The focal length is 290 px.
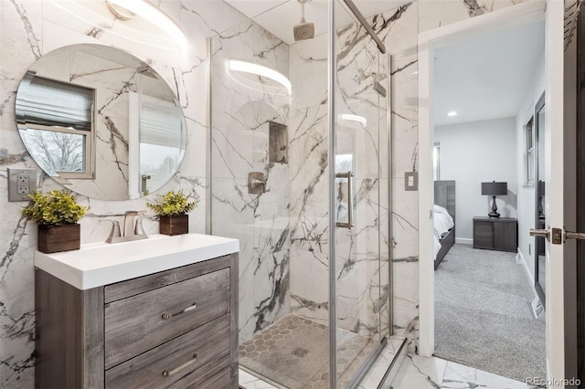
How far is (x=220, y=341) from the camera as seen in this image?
1.29 m

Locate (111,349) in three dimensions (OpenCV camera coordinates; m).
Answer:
(-0.58, 0.49, 0.92)

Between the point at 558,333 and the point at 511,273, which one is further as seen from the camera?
the point at 511,273

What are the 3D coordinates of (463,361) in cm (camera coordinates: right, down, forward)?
(114, 111, 192)

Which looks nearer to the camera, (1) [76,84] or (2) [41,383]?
(2) [41,383]

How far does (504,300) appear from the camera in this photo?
2973mm

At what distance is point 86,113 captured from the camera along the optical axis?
1351mm

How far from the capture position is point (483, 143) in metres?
5.77

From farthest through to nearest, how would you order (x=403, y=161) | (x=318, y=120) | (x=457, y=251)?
(x=457, y=251), (x=403, y=161), (x=318, y=120)

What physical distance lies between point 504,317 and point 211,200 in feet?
8.97

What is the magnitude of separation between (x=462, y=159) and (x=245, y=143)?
569 centimetres

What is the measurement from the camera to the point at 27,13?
1185 millimetres

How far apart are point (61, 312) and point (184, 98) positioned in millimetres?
1282

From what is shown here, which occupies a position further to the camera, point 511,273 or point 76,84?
point 511,273

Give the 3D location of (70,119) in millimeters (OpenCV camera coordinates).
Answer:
(-996, -339, 1302)

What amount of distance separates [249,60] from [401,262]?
1735 millimetres

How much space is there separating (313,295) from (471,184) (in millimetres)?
5394

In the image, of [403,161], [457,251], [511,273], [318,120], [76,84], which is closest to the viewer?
[76,84]

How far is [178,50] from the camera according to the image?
1.75m

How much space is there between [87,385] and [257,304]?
1.12m

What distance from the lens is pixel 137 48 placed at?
60.9 inches

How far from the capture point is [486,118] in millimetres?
5652

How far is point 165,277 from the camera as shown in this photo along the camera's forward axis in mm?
1085
